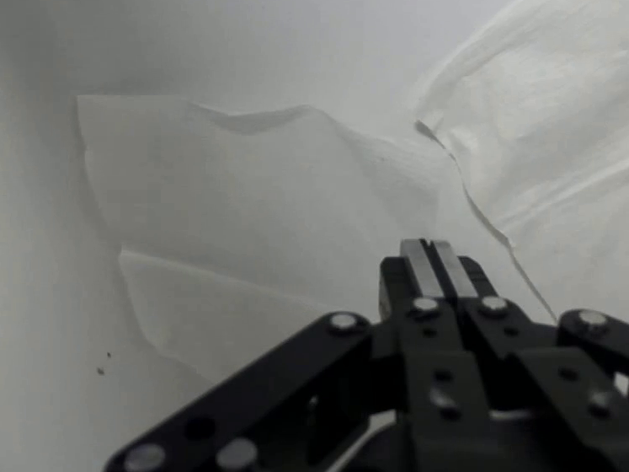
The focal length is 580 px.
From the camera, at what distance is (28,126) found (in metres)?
0.282

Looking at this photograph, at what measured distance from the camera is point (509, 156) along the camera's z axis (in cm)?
21.6

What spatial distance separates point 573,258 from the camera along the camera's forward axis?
22.9cm

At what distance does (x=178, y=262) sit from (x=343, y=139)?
0.381 feet

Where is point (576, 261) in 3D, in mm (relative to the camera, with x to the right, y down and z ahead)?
(104, 10, 229)

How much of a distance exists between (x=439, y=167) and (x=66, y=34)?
171mm

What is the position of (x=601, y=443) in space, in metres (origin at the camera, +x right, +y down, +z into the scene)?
(0.039, 0.028, 0.080)

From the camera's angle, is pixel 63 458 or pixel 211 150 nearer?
pixel 211 150

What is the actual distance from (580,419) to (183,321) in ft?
0.844

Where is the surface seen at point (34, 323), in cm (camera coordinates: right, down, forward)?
(-17.3, 5.4, 35.9)

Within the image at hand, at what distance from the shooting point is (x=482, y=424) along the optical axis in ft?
0.280

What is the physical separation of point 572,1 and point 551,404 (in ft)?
0.485

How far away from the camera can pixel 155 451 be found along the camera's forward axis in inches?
3.36

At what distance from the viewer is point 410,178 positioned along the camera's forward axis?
23.5 cm

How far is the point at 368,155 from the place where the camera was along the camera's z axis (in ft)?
0.770

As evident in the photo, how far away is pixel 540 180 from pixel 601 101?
3.5 cm

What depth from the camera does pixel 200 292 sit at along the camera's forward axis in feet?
0.992

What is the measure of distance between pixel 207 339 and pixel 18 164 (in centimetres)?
13.5

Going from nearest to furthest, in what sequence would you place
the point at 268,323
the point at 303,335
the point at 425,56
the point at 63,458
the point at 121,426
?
the point at 303,335 < the point at 425,56 < the point at 268,323 < the point at 121,426 < the point at 63,458

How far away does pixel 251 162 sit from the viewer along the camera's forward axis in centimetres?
25.3

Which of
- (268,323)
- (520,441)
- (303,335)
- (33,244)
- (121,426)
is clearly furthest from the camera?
(121,426)

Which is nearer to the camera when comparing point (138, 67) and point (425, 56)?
point (425, 56)

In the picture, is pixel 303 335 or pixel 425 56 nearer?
pixel 303 335
